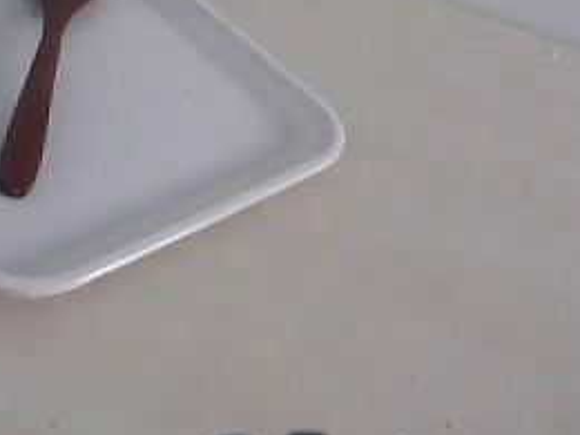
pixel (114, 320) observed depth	38.6 centimeters
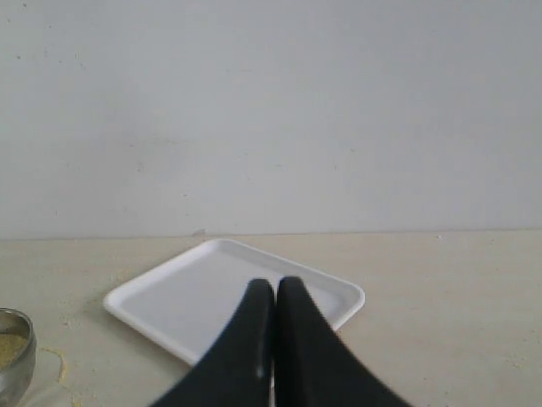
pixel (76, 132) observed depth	69.8 centimeters
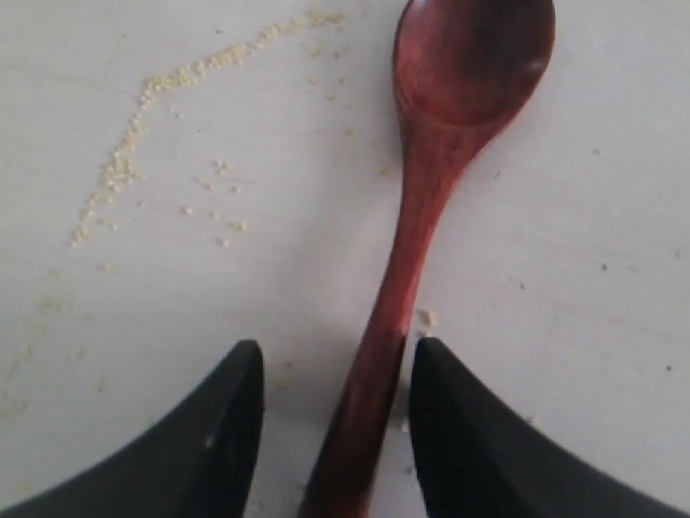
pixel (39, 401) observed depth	13.5 centimeters
